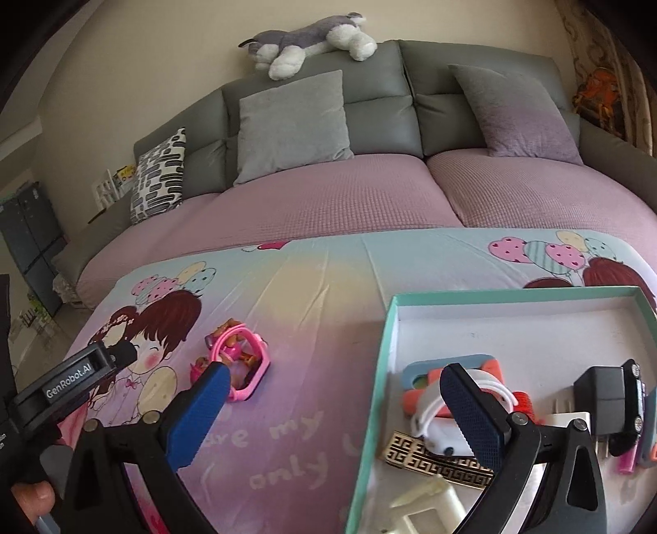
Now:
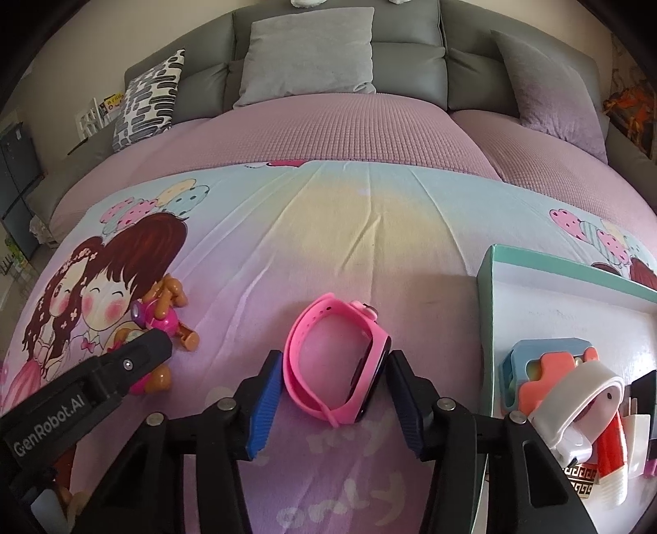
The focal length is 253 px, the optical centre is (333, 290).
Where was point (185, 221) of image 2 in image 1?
[200, 297]
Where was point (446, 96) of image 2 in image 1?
[420, 143]
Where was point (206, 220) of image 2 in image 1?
[214, 297]
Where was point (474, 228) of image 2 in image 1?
[402, 281]
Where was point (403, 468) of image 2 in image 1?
[327, 450]
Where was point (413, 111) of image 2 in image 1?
[383, 172]
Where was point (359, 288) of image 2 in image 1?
[308, 337]
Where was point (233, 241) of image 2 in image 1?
[232, 312]
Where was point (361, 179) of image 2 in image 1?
[321, 256]
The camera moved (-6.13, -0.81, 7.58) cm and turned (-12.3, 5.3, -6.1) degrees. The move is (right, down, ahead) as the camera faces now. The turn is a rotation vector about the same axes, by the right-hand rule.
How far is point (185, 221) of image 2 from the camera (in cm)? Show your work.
Same point in image 1: (200, 297)
Lens distortion: too large to triangulate
Depth ≈ 20.8 cm
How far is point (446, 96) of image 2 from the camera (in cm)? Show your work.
Same point in image 1: (420, 143)
Lens distortion: too large to triangulate
Depth ≈ 57.0 cm
